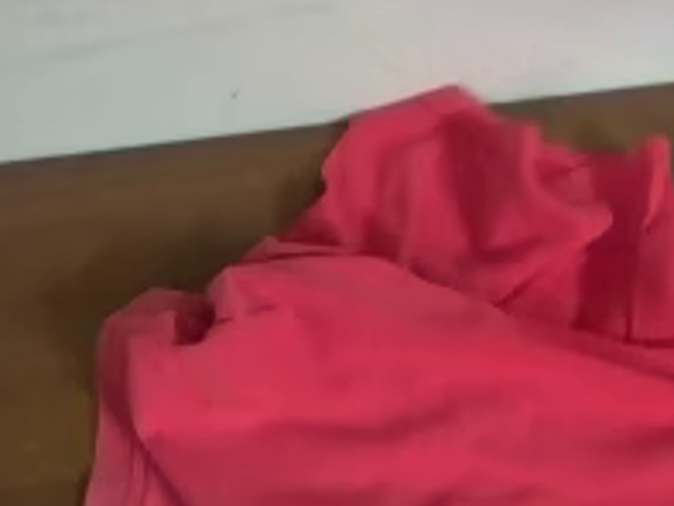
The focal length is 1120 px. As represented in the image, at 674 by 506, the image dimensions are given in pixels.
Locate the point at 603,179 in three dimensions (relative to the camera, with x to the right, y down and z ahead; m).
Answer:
(0.118, -0.034, 0.535)

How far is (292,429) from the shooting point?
0.460 m

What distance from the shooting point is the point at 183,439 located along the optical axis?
1.475ft

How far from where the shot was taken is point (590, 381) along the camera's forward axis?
491 mm

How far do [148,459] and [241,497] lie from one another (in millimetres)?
40

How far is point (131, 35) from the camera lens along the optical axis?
1.444 ft

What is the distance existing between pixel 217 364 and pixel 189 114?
12.4cm

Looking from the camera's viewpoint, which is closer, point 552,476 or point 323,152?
point 552,476

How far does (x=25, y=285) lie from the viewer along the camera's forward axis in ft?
1.589

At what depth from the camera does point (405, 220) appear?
0.509 m

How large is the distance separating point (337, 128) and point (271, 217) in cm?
5.9

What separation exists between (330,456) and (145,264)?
0.119 metres

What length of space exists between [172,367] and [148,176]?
0.111 metres

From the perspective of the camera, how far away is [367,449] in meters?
0.464

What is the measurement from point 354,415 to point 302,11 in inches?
6.54

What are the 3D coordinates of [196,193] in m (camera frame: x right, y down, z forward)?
(-0.067, -0.028, 0.518)

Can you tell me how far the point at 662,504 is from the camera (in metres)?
0.483

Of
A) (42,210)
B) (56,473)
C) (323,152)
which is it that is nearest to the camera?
(56,473)

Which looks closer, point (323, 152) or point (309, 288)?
point (309, 288)

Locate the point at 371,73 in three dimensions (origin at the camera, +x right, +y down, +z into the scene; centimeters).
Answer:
(1.3, -8.2, 51.5)

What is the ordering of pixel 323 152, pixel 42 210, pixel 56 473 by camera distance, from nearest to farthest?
pixel 56 473 → pixel 42 210 → pixel 323 152

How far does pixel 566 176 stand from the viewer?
53.3cm
